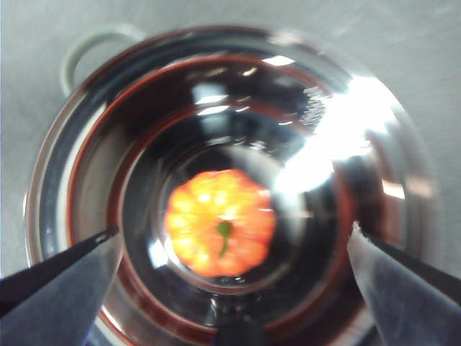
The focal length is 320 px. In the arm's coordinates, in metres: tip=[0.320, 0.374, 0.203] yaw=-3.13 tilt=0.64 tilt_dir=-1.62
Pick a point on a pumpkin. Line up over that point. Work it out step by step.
Pumpkin: pixel (220, 223)
Spot straight below the gripper: (229, 244)
Error right in the image ≈ -0.007 m
Error up in the image ≈ 0.013 m
Image right, in the arm's axes = (cos(yaw), sin(yaw)) = (cos(-3.13), sin(-3.13)) = (-1.000, -0.012)
Image up, in the arm's axes = (-sin(yaw), cos(yaw)) = (0.012, -1.000)
Move = error right * image right + error up * image up = -0.007 * (-1.000, -0.012) + 0.013 * (0.012, -1.000) = (0.007, -0.013) m
Goal = tip + move = (0.320, 0.374) + (0.007, -0.013) = (0.327, 0.361) m
Distance to move = sqrt(0.007^2 + (-0.013)^2) = 0.015 m
Lined up already (within 0.02 m)? 0.015 < 0.02, so yes
